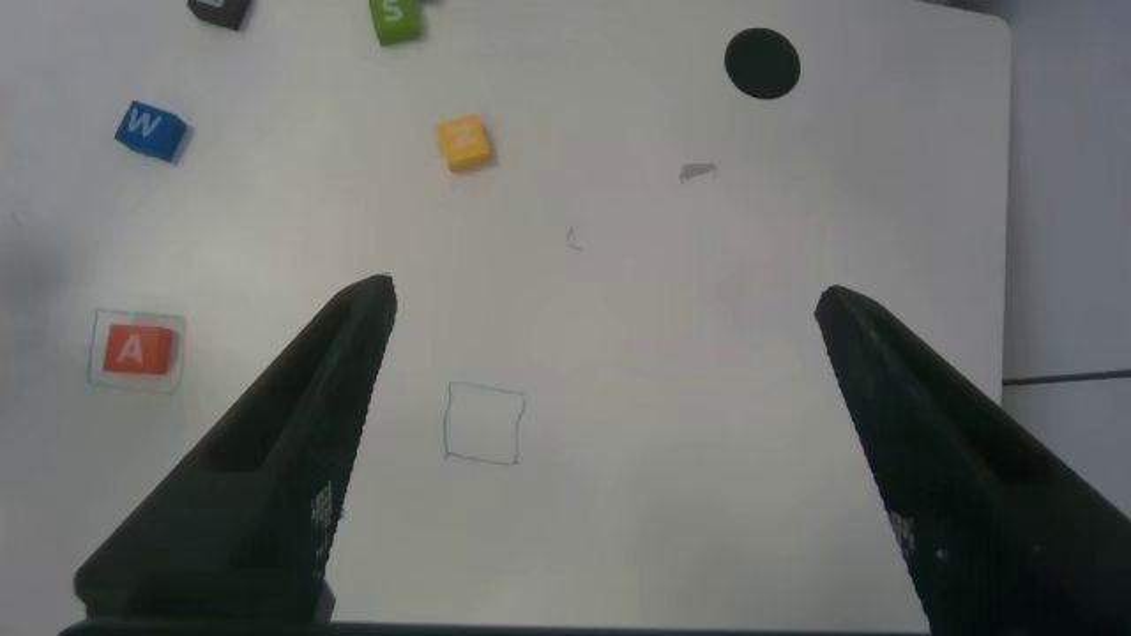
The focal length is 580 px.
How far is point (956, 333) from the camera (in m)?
0.41
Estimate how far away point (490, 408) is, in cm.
37.9
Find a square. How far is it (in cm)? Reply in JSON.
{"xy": [485, 412], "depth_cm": 37.9}
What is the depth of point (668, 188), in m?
0.41
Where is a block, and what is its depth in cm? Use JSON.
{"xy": [151, 131], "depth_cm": 37.2}
